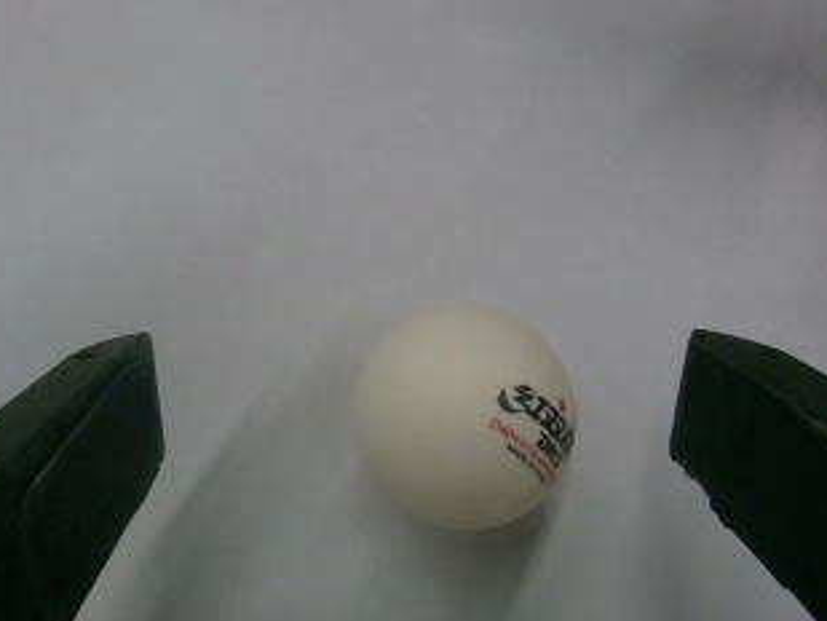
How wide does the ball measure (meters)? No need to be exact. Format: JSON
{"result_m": 0.04}
